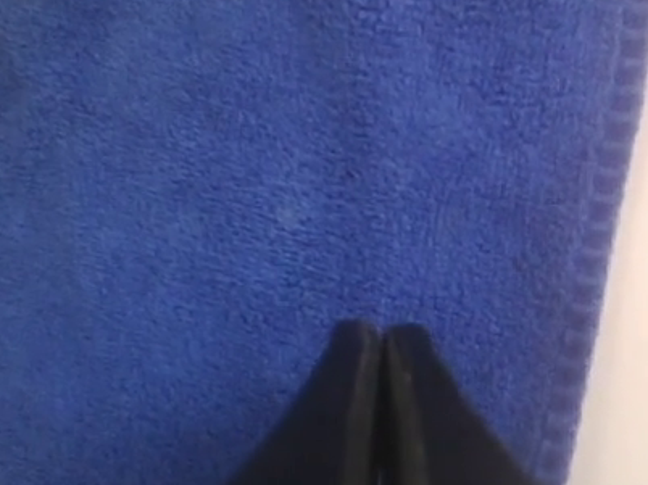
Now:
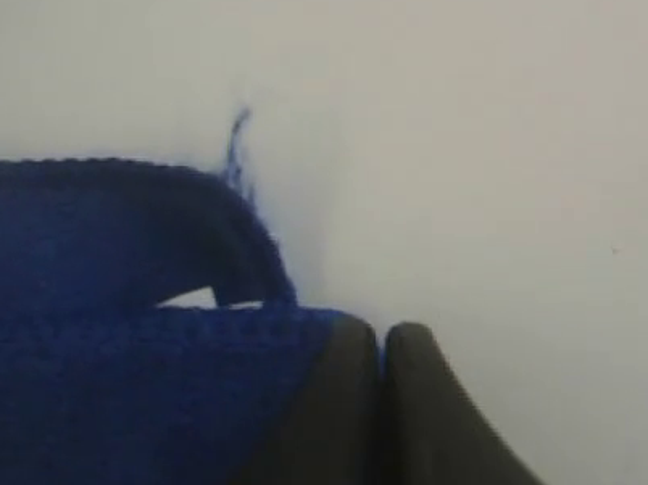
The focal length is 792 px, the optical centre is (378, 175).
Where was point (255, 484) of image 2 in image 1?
on the gripper
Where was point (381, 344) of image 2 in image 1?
on the gripper
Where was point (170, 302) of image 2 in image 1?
out of view
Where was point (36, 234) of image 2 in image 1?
out of view
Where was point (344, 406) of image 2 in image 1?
on the gripper
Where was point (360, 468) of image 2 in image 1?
on the gripper
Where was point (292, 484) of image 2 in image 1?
on the gripper
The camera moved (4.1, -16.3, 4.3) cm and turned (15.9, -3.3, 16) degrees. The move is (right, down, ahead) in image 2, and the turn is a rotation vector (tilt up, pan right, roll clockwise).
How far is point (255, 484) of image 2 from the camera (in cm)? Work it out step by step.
Same point in image 1: it moves with the camera, so can't triangulate
Estimated depth ≈ 7.5 cm
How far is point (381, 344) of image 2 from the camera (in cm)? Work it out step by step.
Same point in image 1: it moves with the camera, so can't triangulate
Estimated depth ≈ 11.1 cm
